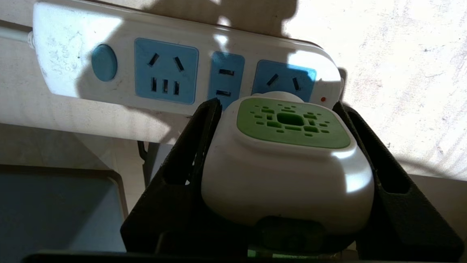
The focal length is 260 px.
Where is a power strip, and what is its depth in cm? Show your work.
Pixel: (74, 36)
Edges: (32, 40), (341, 92)
Span in pixels = √((341 − 32)² + (92 − 40)²) = 313 px
Physical span ≈ 15.8 cm
Depth = focal length × physical span ÷ span in pixels = 260 × 15.8 ÷ 313 = 13.1 cm
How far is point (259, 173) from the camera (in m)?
0.072
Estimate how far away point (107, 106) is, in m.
0.149
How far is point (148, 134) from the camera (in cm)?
16.0
